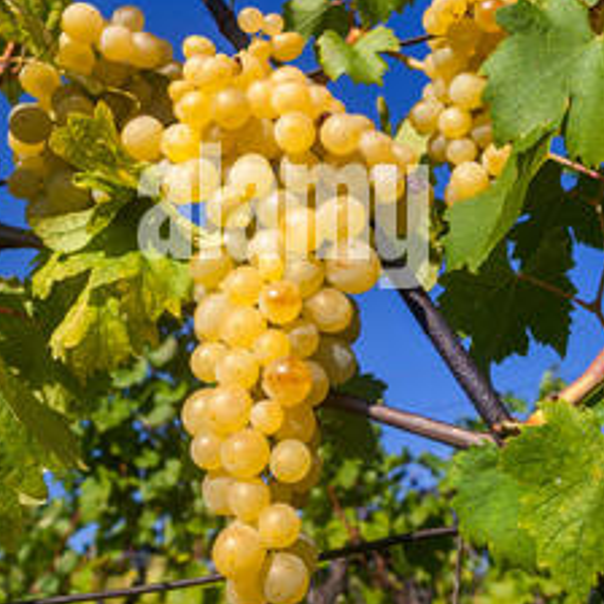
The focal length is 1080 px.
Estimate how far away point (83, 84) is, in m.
0.391
